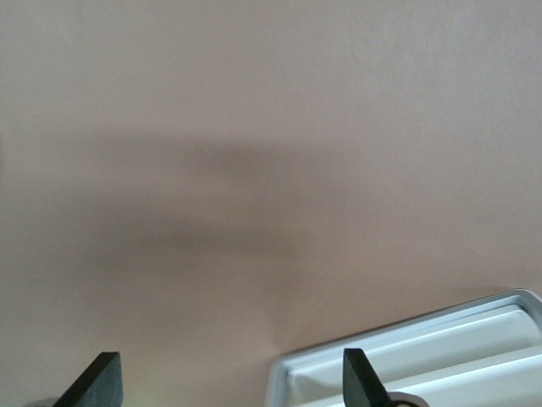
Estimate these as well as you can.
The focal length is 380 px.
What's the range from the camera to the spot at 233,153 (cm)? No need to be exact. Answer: 38 cm
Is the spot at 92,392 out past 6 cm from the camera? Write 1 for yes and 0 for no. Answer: 1
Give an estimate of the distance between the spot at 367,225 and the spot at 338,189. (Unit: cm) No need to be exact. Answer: 5 cm
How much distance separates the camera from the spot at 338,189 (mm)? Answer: 381 mm
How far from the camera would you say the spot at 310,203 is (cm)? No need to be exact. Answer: 39 cm
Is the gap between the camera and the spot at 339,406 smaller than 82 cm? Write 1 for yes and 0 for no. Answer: 1
